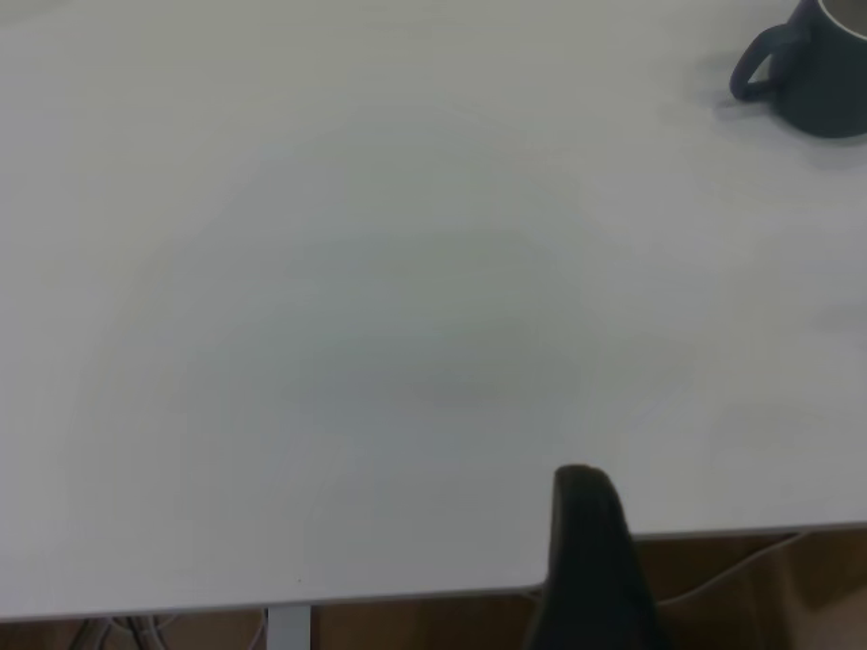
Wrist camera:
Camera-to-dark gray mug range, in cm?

52.9 centimetres

